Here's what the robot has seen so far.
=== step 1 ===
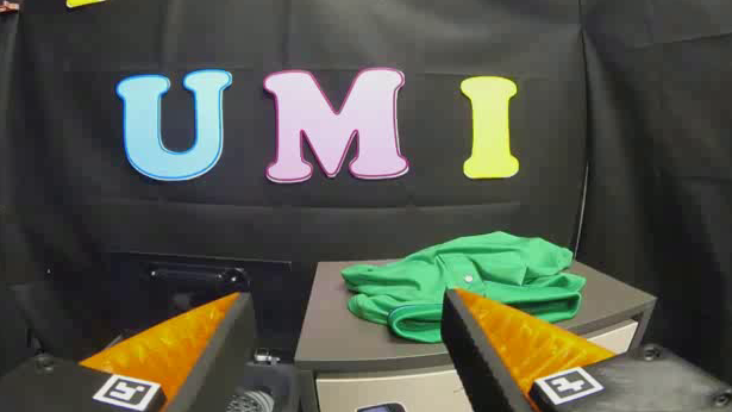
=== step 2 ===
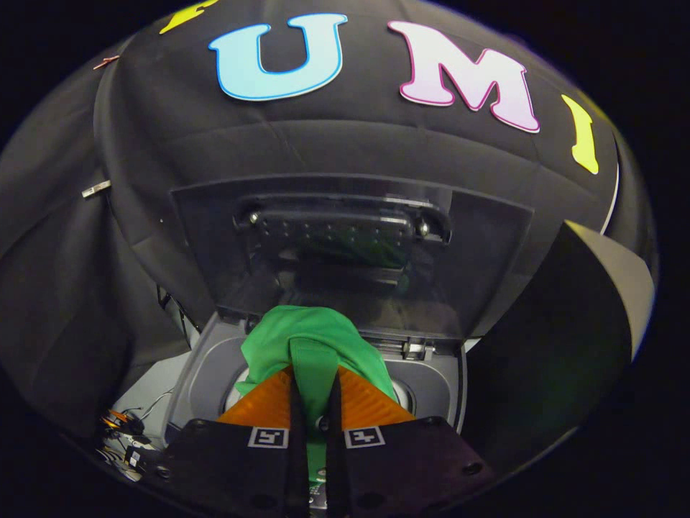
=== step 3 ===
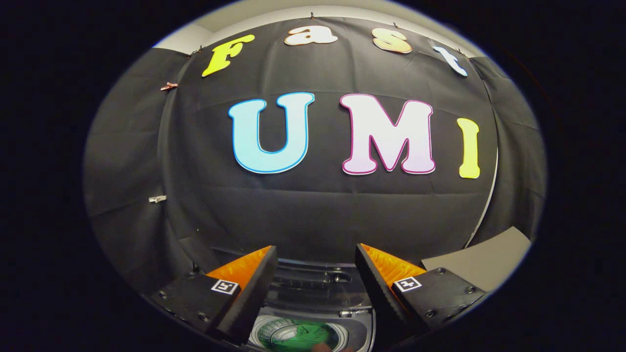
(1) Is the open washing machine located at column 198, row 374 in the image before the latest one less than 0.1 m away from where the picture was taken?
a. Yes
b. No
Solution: b. No
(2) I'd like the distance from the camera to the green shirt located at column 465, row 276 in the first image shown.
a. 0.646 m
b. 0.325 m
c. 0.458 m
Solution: c. 0.458 m
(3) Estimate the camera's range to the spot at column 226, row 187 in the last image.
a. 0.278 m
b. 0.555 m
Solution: b. 0.555 m
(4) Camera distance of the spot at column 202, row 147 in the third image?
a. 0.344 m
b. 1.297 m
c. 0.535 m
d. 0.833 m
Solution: c. 0.535 m
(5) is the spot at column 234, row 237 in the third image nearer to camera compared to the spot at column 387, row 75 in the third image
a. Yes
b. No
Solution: b. No
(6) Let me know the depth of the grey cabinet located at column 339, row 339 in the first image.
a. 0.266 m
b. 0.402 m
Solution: b. 0.402 m
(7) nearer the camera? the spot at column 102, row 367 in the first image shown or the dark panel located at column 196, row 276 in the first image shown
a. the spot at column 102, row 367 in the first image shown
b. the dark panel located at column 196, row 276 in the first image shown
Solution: a. the spot at column 102, row 367 in the first image shown
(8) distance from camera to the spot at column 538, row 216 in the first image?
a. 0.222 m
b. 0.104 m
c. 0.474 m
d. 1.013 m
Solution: d. 1.013 m
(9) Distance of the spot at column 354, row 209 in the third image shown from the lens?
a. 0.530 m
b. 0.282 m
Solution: a. 0.530 m
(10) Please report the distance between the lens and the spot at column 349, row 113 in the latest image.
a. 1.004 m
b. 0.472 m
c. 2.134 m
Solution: b. 0.472 m
